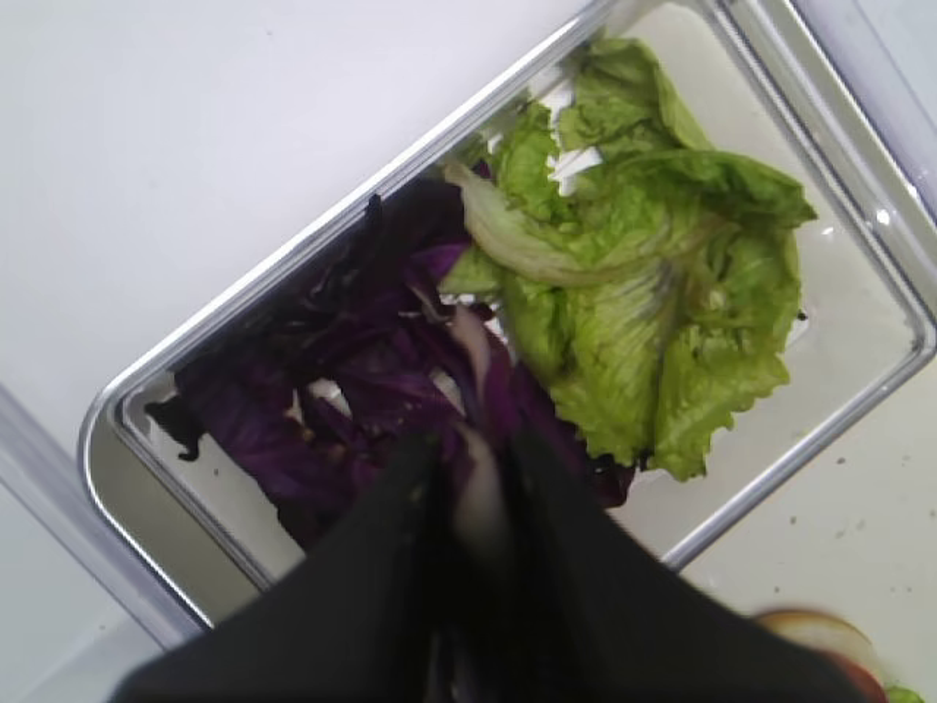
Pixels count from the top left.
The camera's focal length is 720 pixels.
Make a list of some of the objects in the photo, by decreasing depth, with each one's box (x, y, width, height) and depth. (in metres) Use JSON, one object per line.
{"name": "clear plastic container", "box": [83, 0, 854, 586], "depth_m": 0.236}
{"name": "green lettuce leaf", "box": [546, 262, 132, 204], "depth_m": 0.230}
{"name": "green lettuce leaf", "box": [552, 149, 263, 120], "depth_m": 0.225}
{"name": "green lettuce leaf", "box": [558, 38, 154, 122], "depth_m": 0.223}
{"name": "green lettuce leaf", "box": [654, 325, 135, 155], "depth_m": 0.220}
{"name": "purple cabbage", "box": [146, 180, 485, 368], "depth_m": 0.219}
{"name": "green lettuce leaf", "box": [439, 246, 62, 51], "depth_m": 0.218}
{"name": "green lettuce leaf", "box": [490, 103, 82, 121], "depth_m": 0.217}
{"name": "green lettuce leaf", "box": [448, 133, 42, 34], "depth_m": 0.217}
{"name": "green lettuce leaf", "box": [501, 274, 70, 108], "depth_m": 0.214}
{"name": "green lettuce leaf", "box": [444, 161, 190, 125], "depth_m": 0.210}

